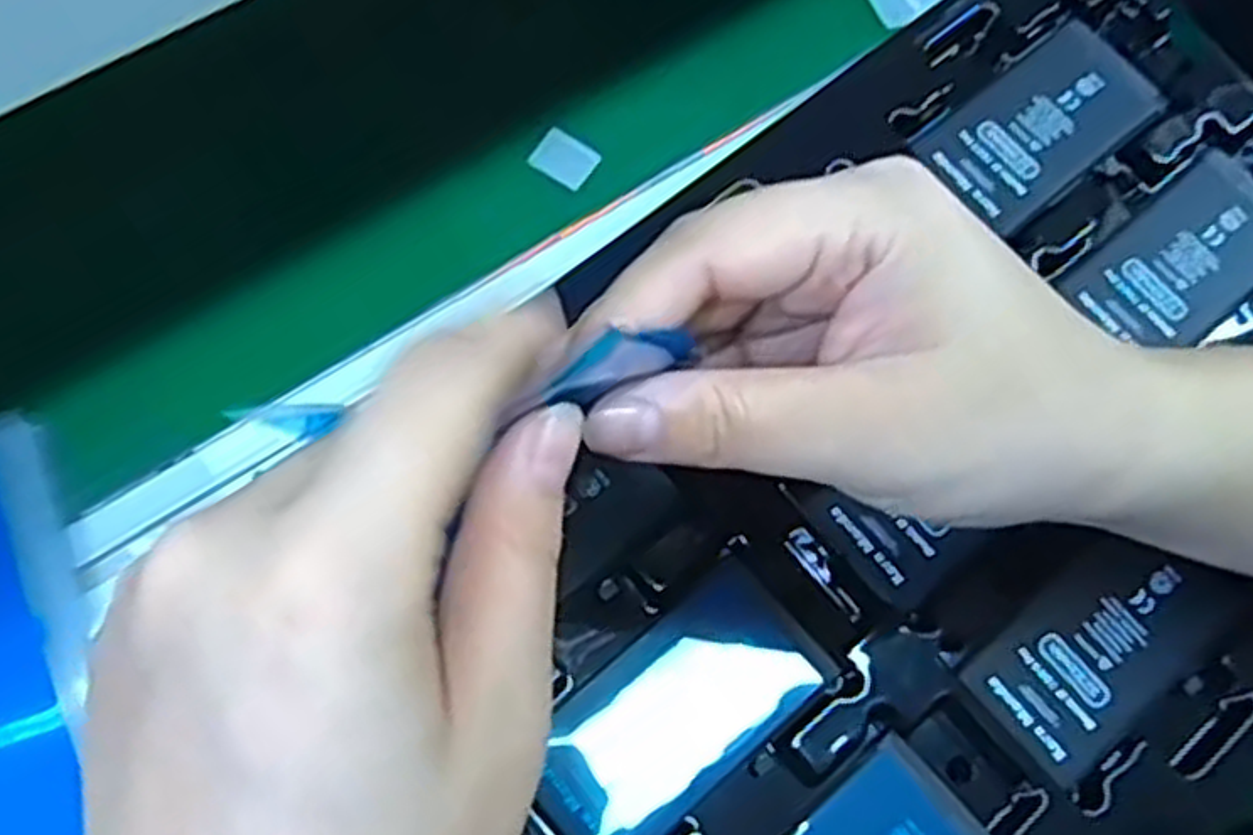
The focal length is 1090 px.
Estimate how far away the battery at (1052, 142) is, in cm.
35.3
